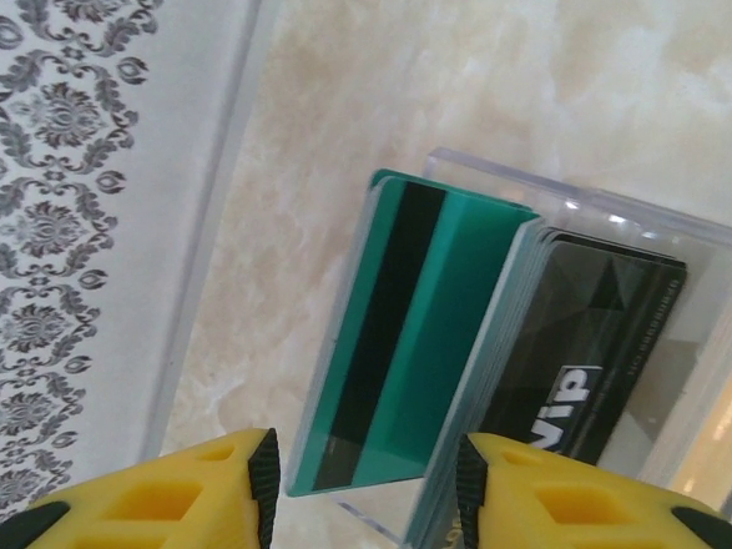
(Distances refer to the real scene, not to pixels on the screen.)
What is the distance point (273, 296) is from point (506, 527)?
0.196m

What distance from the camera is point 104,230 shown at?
275 millimetres

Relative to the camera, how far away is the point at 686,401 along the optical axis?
95 millimetres

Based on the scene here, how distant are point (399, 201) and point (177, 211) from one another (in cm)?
22.8

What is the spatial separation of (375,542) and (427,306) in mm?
142

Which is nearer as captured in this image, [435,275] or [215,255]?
[435,275]

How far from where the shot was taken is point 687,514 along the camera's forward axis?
0.202 ft

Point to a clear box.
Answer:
[636, 222]

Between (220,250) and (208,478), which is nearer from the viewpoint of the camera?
(208,478)

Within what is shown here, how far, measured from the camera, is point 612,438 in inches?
6.03

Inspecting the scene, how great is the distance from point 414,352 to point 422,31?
0.429 feet

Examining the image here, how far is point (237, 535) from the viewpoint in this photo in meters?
0.069

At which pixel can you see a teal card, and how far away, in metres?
(405, 335), 0.124 metres

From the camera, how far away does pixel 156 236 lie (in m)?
0.299

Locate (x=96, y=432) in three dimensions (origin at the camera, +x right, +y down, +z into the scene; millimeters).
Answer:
(-186, 109, 335)

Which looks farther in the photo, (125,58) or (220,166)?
(220,166)

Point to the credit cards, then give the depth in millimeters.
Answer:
(509, 348), 103 millimeters

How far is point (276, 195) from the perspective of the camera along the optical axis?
246mm

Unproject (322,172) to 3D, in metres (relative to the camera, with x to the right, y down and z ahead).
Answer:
(-0.020, -0.047, 0.225)

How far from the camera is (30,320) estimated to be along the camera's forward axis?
0.882 feet
